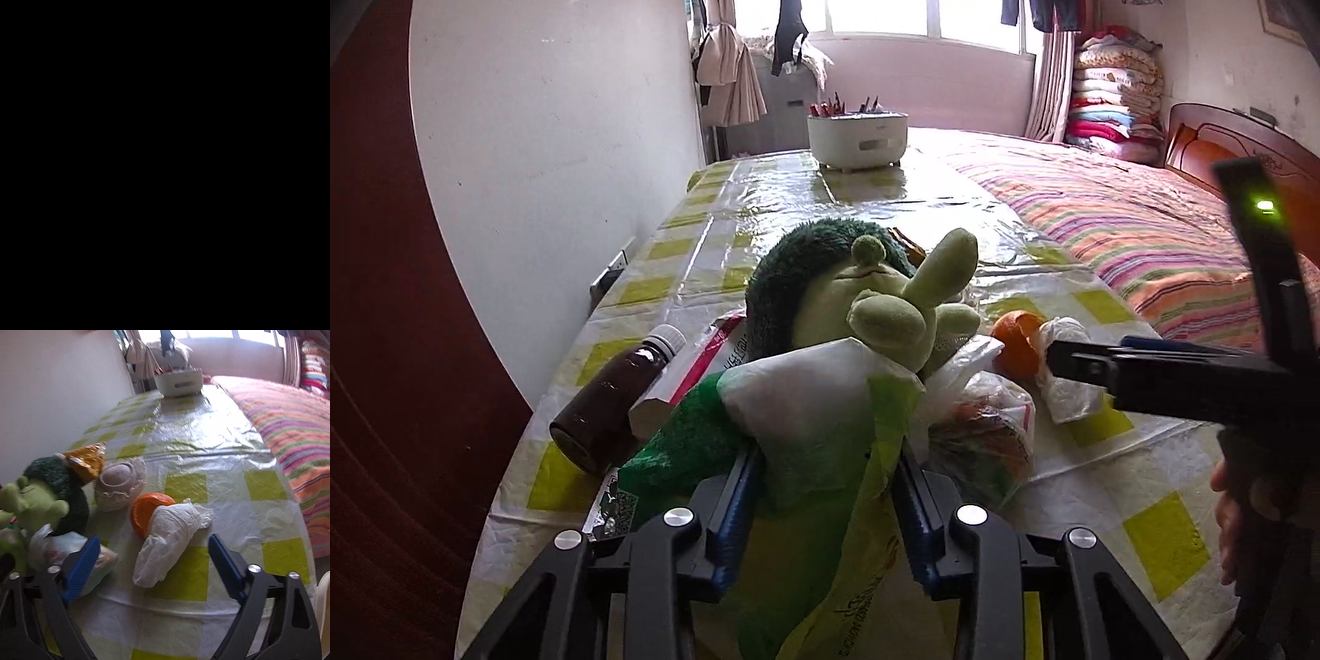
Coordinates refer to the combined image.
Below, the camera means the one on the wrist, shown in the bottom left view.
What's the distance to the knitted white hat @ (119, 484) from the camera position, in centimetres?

18.2

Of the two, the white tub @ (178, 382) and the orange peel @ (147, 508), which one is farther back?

white tub

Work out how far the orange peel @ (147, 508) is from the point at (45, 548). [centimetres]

10.9

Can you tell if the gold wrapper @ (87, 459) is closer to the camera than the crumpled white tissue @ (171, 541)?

no

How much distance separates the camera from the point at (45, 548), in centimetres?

10.7

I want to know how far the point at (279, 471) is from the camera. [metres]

0.189

